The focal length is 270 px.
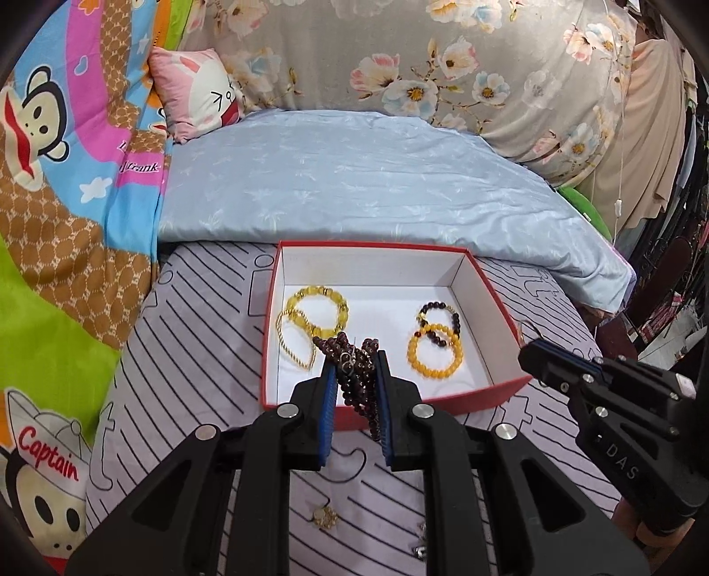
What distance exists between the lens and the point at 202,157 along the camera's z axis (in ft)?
1.681

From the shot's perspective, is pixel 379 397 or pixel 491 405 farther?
pixel 491 405

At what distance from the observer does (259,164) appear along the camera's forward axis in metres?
0.494

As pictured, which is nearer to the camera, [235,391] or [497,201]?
[235,391]

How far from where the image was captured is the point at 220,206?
1.211 ft

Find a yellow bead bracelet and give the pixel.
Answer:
(316, 306)

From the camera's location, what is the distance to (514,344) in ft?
0.757

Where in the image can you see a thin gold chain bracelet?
[295, 340]

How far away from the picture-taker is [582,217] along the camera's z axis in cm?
74.9

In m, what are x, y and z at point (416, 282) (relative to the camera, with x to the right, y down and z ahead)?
(0.080, -0.006, 0.350)

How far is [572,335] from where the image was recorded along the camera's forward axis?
0.319m

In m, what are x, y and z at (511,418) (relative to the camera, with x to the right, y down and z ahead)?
(0.166, 0.138, 0.229)

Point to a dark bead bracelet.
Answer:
(438, 318)

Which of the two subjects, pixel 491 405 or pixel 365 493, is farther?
pixel 491 405

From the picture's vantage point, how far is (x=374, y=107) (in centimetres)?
91.5

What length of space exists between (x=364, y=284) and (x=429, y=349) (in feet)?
0.373

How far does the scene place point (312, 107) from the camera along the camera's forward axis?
90.0 cm

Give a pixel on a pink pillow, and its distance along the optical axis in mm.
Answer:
[199,93], 563 mm

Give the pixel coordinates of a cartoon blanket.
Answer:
(66,200)

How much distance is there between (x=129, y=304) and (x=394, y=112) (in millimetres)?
1094

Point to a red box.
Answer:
(345, 418)

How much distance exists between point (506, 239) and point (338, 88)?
0.857 meters

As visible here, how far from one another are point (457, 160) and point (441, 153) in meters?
0.060
